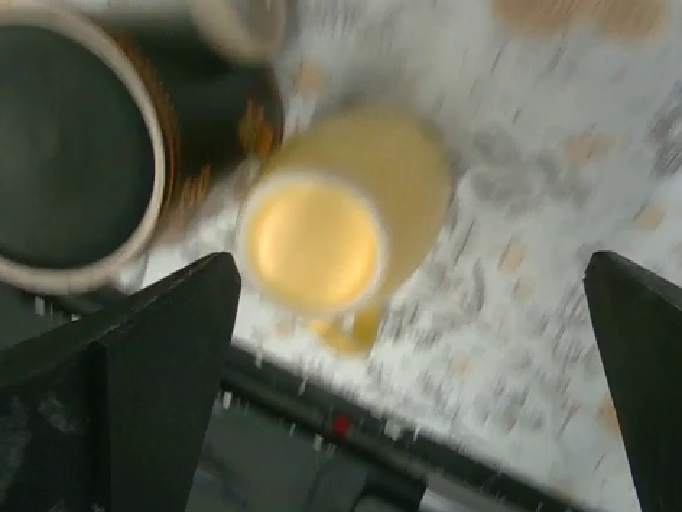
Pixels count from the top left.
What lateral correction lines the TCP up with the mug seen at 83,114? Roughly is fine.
Left: 0.11 meters
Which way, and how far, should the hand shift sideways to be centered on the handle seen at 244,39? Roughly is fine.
Left: 0.07 meters
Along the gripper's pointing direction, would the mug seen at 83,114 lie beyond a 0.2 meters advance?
No
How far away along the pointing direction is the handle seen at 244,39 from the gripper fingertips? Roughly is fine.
0.13 meters
